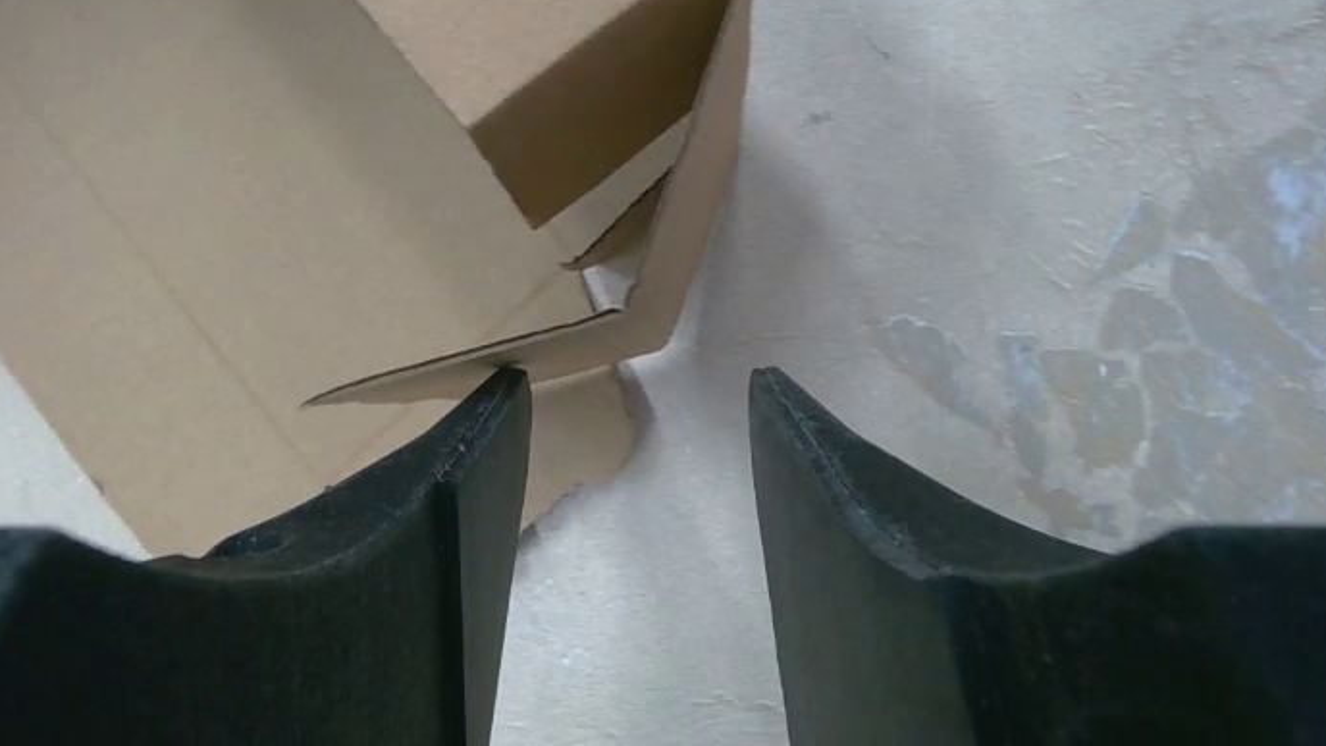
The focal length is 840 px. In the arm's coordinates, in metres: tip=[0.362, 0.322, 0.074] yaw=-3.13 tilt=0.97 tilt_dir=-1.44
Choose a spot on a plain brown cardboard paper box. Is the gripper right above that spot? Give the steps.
Plain brown cardboard paper box: at (303, 70)
Spot straight below the gripper: (682, 374)
Error right in the picture ≈ -0.104 m
Error up in the picture ≈ 0.083 m
Picture right, in the arm's axes = (cos(yaw), sin(yaw)) = (cos(-3.13), sin(-3.13)) = (-1.000, -0.012)
Picture up, in the arm's axes = (-sin(yaw), cos(yaw)) = (0.012, -1.000)
Move = error right * picture right + error up * picture up = -0.104 * (-1.000, -0.012) + 0.083 * (0.012, -1.000) = (0.105, -0.082) m
New position = tip + move = (0.362, 0.322) + (0.105, -0.082) = (0.467, 0.240) m
Length of the move = sqrt(0.105^2 + (-0.082)^2) = 0.133 m
Lined up (within 0.02 m)? 0.133 >= 0.02, so no
